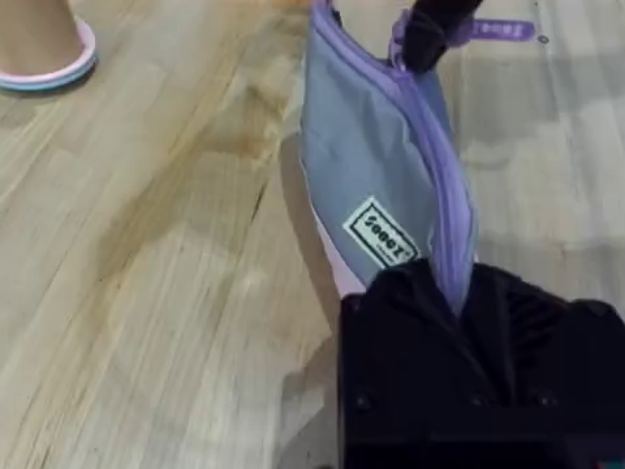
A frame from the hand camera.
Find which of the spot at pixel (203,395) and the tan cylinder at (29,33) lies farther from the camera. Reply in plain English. I'd go with the tan cylinder at (29,33).
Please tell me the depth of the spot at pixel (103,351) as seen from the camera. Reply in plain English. I'd say 24.2cm.
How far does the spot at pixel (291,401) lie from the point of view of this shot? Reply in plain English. The spot at pixel (291,401) sits about 24.1cm away.
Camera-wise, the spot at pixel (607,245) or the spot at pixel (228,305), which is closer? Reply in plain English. That would be the spot at pixel (228,305).
